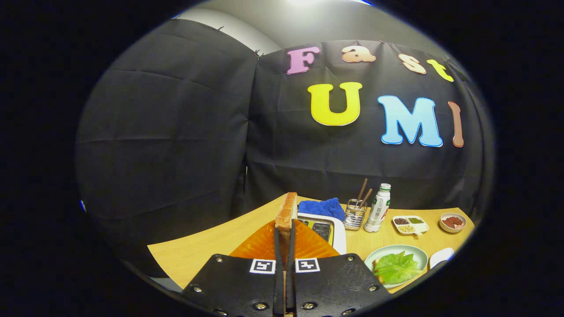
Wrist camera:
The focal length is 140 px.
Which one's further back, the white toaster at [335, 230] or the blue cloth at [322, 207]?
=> That's the blue cloth.
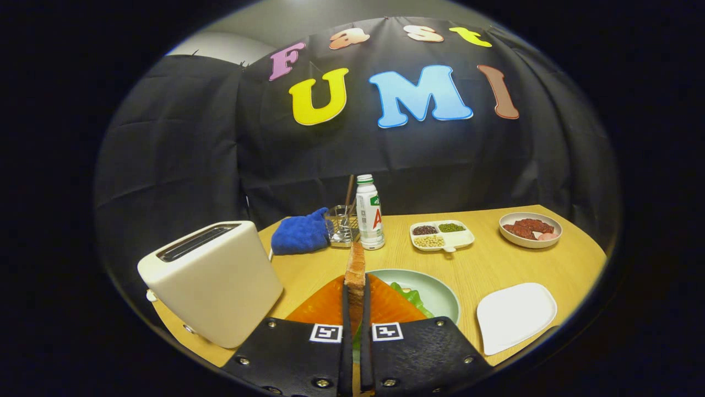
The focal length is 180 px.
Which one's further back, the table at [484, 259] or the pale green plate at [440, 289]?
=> That's the table.
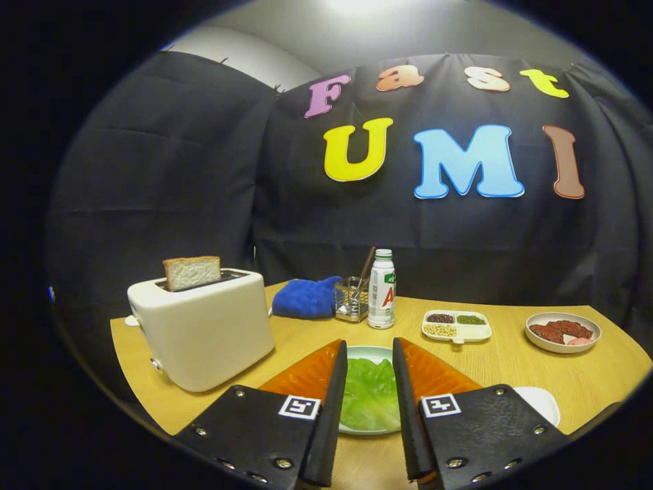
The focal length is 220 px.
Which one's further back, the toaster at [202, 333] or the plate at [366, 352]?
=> That's the plate.
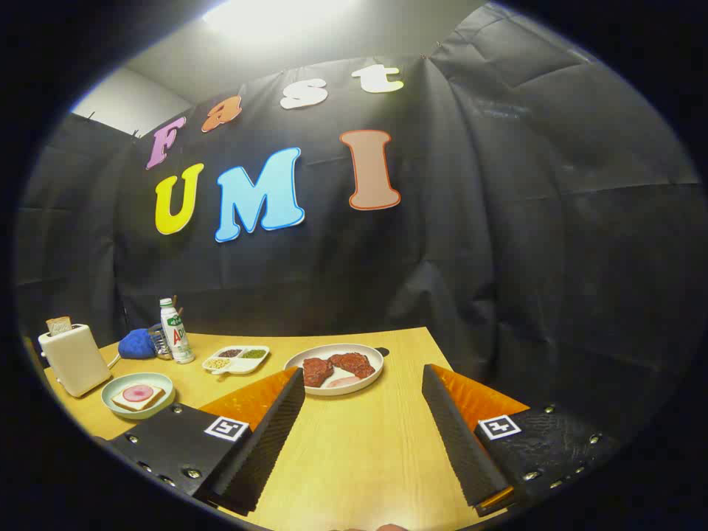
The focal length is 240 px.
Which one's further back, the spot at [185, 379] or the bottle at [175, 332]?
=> That's the bottle at [175, 332].
